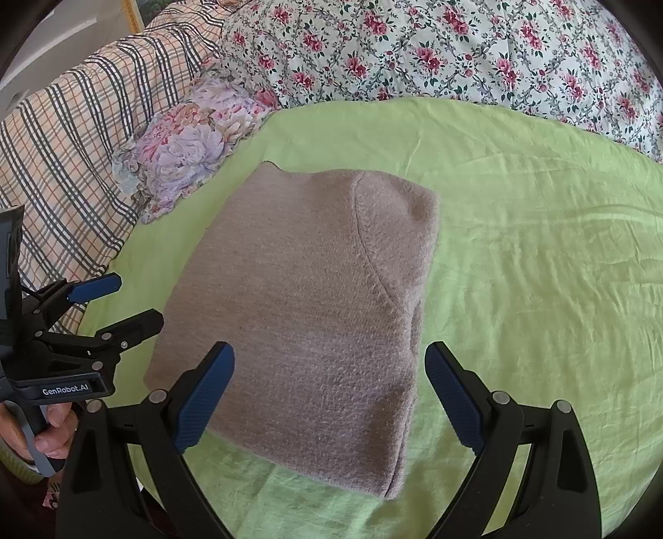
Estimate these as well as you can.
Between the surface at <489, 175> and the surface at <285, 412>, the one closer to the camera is the surface at <285, 412>.
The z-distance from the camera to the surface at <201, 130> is 0.49 m.
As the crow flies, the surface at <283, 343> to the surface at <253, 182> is 0.21 m.
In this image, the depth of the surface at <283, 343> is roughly 0.17 m.
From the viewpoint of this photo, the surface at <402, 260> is 0.19 m away.
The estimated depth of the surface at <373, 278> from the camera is 0.18 m.
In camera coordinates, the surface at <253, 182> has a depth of 0.29 m.
